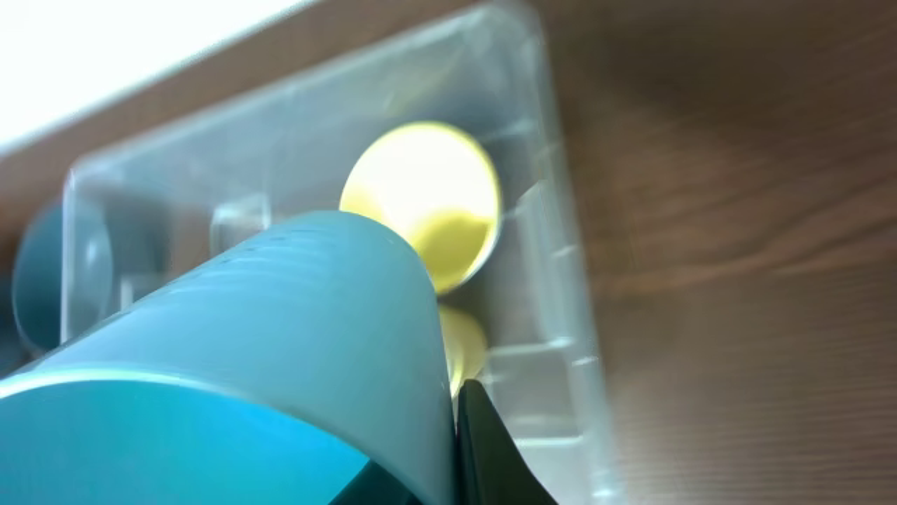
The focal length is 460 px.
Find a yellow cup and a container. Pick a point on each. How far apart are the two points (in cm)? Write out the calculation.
Yellow cup: at (422, 184), depth ≈ 34.0 cm
Container: at (244, 166), depth ≈ 38.2 cm
Difference across the image ≈ 15.4 cm
Depth difference = 38.2 - 34.0 = 4.2 cm
Straight-line distance = sqrt(difference across the image^2 + depth difference^2) = sqrt(15.4^2 + 4.2^2) = 16.0 cm
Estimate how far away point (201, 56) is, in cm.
51.9
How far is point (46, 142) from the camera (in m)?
0.62
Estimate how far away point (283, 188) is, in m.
0.44
